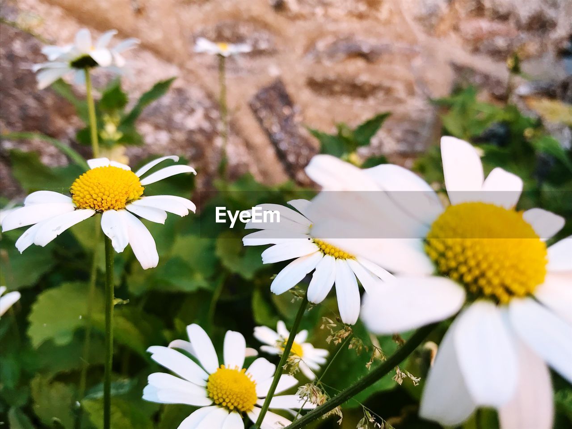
- Depth check: which is nearer the camera, the green leaf at pixel [60, 313] or the daisy petal at pixel [486, 355]?
A. the green leaf
B. the daisy petal
- B
- Tell me the distance from the camera to the thin plant stem at pixel [223, 113].
A. 39.0 centimetres
B. 58.0 centimetres
C. 26.2 centimetres
- C
- Can you estimate how wide the daisy petal at pixel [486, 355] actually is?
- 0.8 centimetres
